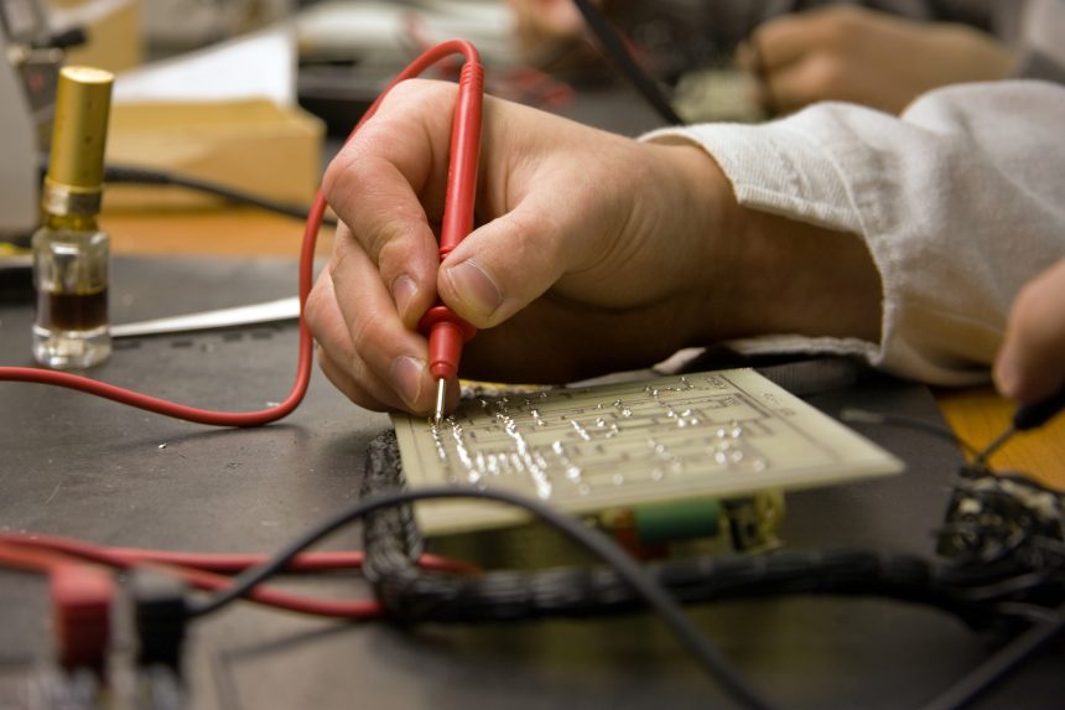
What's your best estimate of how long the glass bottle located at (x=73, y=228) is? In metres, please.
0.110
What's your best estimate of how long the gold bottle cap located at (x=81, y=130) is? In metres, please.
0.045
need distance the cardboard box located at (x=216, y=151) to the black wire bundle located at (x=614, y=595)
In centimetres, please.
58.1
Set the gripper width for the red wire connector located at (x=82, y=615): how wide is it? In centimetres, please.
1.3
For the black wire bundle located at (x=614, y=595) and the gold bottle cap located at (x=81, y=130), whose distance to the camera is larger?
gold bottle cap
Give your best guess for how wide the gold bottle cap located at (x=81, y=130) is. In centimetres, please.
1.9
